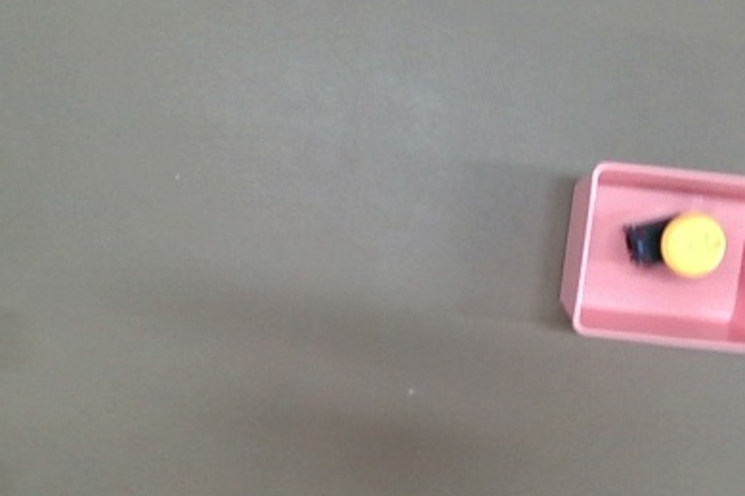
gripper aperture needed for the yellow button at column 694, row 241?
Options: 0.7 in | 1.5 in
1.5 in

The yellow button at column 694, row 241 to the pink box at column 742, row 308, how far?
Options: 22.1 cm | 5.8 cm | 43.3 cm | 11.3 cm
11.3 cm

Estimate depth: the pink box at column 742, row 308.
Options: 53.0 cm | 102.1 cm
53.0 cm

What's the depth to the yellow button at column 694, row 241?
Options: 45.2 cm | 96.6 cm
45.2 cm

